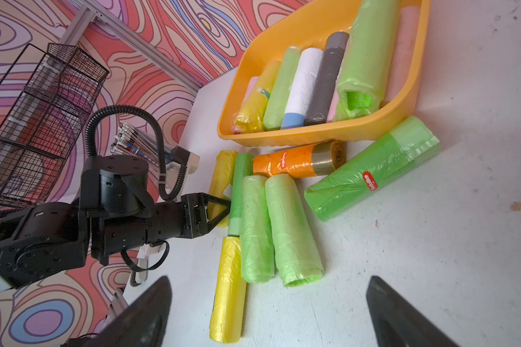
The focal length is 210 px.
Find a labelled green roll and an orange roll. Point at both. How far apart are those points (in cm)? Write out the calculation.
Labelled green roll: at (372, 169), depth ≈ 23.5 cm
Orange roll: at (290, 164), depth ≈ 31.8 cm
Offset in the image plane ≈ 8.3 cm
Depth offset = 31.8 - 23.5 = 8.3 cm
Distance = √(offset in the image plane² + depth offset²) = √(8.3² + 8.3²) = 11.7 cm
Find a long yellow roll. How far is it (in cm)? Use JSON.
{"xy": [228, 290], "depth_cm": 31.4}
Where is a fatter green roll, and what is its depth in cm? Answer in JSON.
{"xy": [256, 228], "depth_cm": 30.7}
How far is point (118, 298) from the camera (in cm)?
63.4
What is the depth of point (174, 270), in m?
0.493
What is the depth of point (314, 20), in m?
0.395
